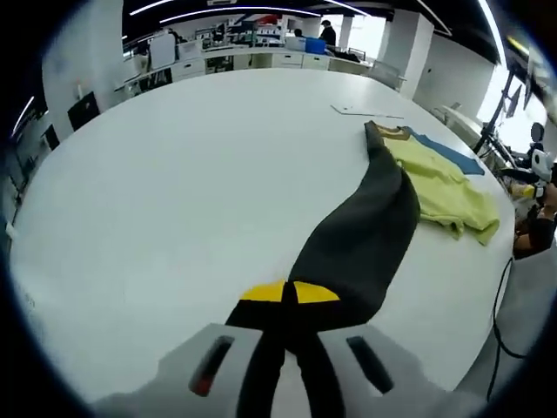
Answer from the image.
What's the camera depth reading for point (354, 100)?

Approx. 0.494 m

Relative to the camera, is point (270, 130) nearer than point (194, 340)?

No

Give me the range from the camera to point (382, 291).

Approx. 0.142 m

